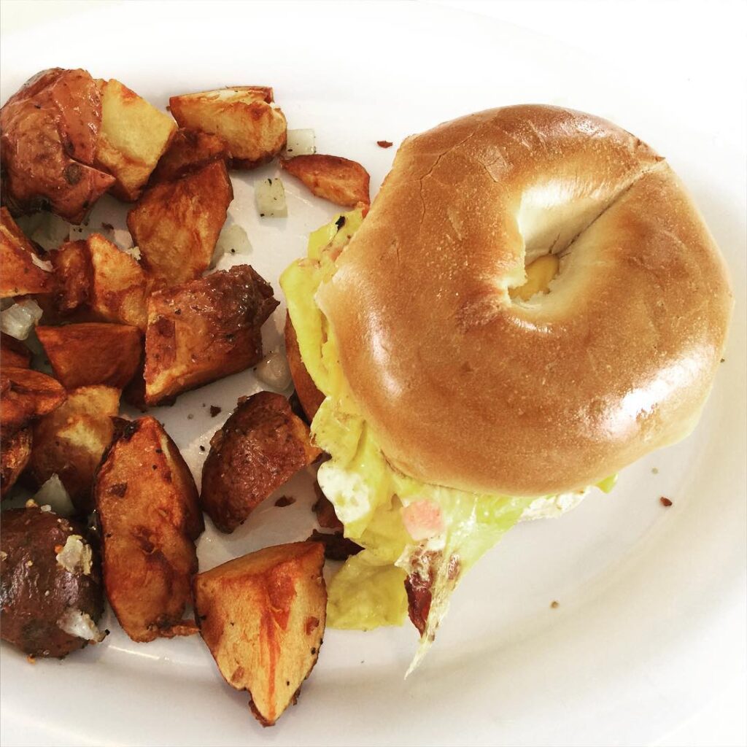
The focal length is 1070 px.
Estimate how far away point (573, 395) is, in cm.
26.3
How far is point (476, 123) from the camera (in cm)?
28.5
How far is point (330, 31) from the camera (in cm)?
35.7
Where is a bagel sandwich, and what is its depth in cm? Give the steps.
Location: (495, 343)
Opposite edges: (330, 621), (634, 136)
Apparent span = sqrt((634 - 330)^2 + (621 - 136)^2) = 572 px
Physical span: about 14.8 cm
Depth = focal length * physical span / apparent span = 1070 * 14.8 / 572 = 27.7 cm
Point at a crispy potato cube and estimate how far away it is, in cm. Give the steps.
Location: (147, 531)
Opposite edges: (141, 419), (154, 639)
Apparent span = sqrt((154 - 141)^2 + (639 - 419)^2) = 220 px
Physical span: about 6.0 cm
Depth = focal length * physical span / apparent span = 1070 * 6.0 / 220 = 29.2 cm
